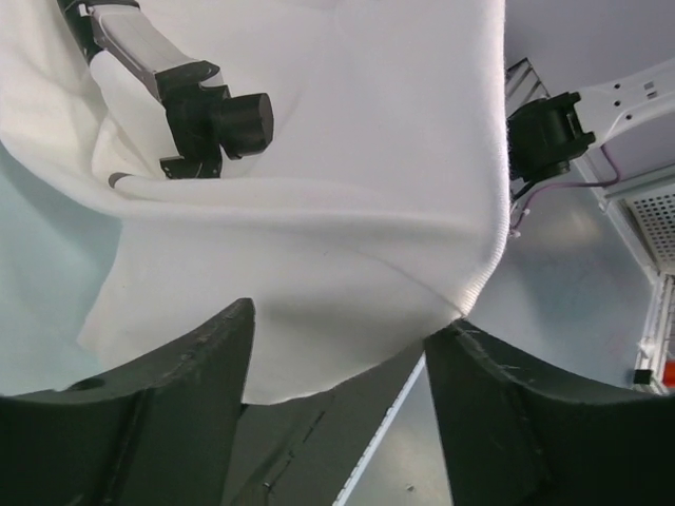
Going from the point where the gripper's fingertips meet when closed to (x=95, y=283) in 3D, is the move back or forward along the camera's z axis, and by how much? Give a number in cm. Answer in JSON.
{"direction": "forward", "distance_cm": 14.9}

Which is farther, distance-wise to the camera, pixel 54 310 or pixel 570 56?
pixel 570 56

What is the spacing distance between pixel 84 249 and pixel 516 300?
0.508 metres

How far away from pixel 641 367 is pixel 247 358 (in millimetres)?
827

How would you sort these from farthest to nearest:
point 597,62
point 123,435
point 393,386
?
point 597,62
point 393,386
point 123,435

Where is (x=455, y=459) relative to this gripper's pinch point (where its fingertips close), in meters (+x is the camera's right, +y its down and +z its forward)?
(0.031, 0.035, -0.043)

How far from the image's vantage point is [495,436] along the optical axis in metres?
0.079

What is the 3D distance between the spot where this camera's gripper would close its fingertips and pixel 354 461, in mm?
286

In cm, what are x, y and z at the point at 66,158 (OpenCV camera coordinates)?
(-18.9, -6.8, 28.2)

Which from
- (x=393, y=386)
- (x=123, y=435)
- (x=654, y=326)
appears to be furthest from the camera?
(x=654, y=326)

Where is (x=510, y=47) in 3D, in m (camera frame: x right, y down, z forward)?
(0.306, -0.375, 0.735)

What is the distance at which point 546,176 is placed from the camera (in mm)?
470

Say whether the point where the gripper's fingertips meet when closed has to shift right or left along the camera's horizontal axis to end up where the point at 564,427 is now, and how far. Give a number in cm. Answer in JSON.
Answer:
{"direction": "right", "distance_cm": 3.2}

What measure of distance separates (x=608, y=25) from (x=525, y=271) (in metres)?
0.413

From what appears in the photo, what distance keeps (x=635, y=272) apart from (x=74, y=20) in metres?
0.926

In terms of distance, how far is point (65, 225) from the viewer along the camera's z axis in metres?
0.296

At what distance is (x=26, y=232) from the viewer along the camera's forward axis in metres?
0.283

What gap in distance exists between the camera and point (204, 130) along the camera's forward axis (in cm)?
24.2

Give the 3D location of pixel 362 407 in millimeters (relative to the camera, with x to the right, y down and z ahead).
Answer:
(20, 145, 395)

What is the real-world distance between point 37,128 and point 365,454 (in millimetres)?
375

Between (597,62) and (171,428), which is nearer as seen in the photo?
(171,428)

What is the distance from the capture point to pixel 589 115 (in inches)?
17.01

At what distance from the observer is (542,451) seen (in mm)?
61

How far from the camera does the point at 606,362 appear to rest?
2.172 feet

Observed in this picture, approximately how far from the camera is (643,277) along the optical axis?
0.803m

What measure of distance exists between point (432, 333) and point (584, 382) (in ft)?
0.183
